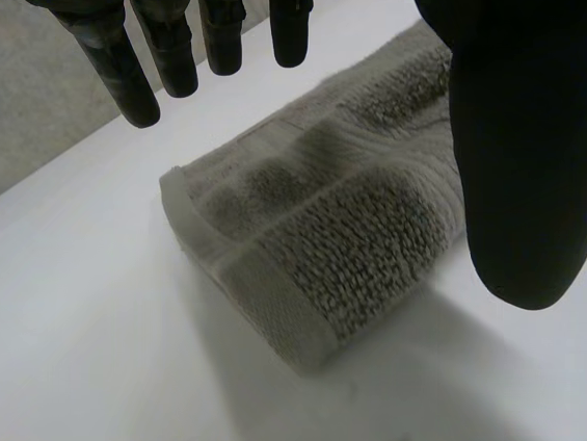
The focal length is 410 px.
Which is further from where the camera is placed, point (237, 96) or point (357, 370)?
point (237, 96)

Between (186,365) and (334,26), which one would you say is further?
(334,26)

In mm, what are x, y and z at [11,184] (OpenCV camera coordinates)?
(-389, -50, 571)

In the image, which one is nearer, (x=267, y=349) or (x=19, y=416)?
(x=267, y=349)

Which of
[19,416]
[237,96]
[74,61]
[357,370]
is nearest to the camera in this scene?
[357,370]

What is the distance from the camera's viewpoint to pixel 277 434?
0.14 meters

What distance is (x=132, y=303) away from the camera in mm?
227

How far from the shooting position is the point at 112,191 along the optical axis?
0.37 m

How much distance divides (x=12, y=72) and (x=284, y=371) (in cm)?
56.8

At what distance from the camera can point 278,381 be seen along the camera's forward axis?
0.488 feet

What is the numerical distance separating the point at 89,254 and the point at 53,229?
100 mm

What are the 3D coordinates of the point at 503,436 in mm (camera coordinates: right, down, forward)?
(55, 57, 104)

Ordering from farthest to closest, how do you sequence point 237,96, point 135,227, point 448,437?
point 237,96 > point 135,227 > point 448,437

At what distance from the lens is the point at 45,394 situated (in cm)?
20.6

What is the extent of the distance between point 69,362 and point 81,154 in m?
0.38

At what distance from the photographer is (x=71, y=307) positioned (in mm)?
256

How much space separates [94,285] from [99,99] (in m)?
0.41

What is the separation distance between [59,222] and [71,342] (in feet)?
0.60

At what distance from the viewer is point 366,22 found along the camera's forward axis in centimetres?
38.8

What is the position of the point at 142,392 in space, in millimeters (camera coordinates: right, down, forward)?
(-65, 74, 177)

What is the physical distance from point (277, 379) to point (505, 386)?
0.08 m

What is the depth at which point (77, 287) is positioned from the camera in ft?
0.89

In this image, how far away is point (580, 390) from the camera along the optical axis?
0.10m
